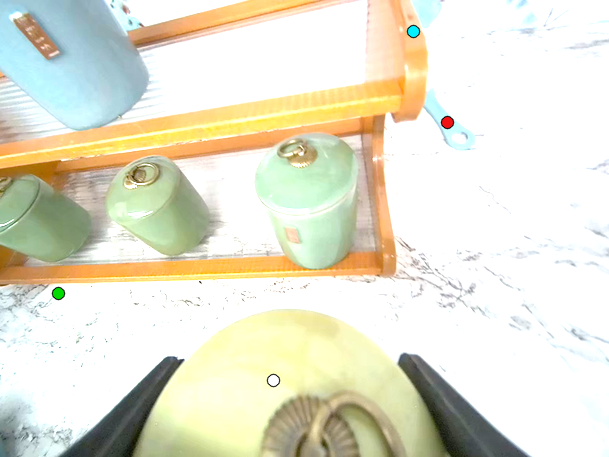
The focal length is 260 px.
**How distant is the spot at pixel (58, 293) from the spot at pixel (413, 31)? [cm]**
I get 42.9 cm.

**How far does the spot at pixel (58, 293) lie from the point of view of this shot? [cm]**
29.3 cm or so.

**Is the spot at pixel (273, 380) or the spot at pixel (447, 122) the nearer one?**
Should be the spot at pixel (273, 380).

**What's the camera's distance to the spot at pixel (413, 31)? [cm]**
13.4 cm, roughly.

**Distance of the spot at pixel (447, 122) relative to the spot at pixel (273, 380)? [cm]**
Approximately 35.4 cm.

